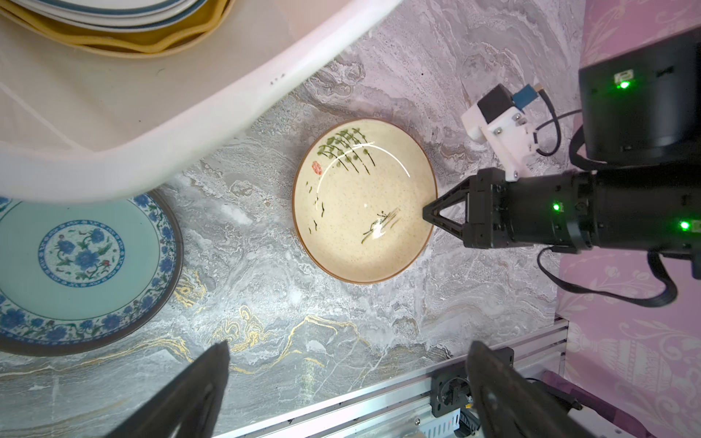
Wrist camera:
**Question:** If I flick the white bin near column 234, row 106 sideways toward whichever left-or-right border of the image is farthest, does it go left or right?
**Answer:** right

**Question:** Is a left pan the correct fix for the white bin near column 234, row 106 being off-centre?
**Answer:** yes

